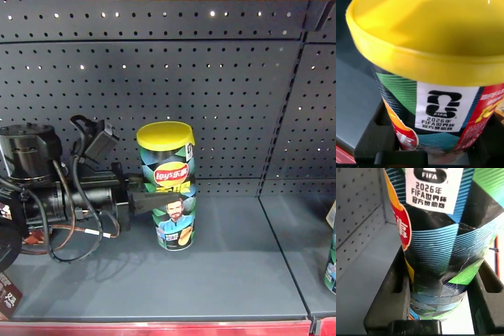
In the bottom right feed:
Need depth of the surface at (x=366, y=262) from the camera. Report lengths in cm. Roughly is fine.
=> Roughly 33cm from the viewpoint.
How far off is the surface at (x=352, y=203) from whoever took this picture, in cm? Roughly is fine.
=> The depth is 29cm.
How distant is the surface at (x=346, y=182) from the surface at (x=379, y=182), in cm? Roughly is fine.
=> Roughly 11cm in a straight line.
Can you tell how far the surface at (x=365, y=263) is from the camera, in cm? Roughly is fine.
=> 33cm or so.
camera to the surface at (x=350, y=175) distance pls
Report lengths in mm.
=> Roughly 262mm from the viewpoint.
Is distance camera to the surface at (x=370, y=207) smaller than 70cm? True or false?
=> True.
